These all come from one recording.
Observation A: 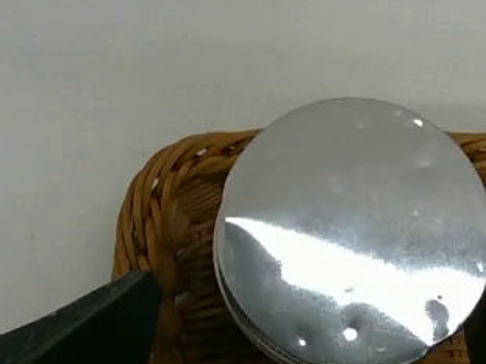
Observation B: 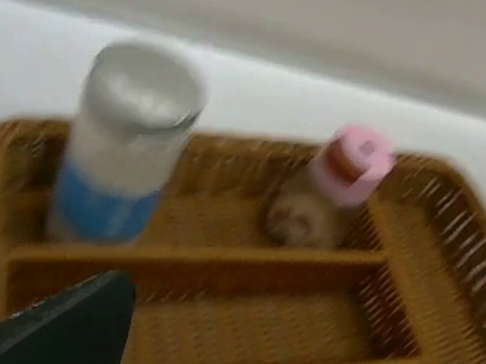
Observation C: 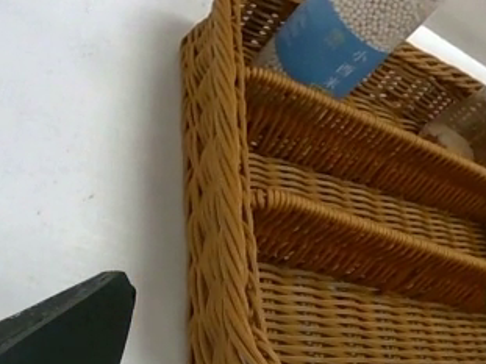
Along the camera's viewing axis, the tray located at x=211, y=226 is 29.2 centimetres out.
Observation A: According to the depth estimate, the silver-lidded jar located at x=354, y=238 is 12.2 centimetres from the camera.
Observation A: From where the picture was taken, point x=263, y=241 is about 12.4 centimetres away.
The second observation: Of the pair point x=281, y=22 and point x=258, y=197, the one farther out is point x=281, y=22.
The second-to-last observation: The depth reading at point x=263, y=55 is 63.2 centimetres.
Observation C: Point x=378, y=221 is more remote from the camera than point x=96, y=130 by 6.5 centimetres.
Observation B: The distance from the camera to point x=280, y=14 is 64.4 centimetres.
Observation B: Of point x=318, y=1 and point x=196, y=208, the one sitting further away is point x=318, y=1.
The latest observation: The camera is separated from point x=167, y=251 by 31.8 centimetres.
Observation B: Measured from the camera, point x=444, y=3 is 64.0 centimetres away.
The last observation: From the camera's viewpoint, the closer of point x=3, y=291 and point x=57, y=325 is point x=57, y=325.
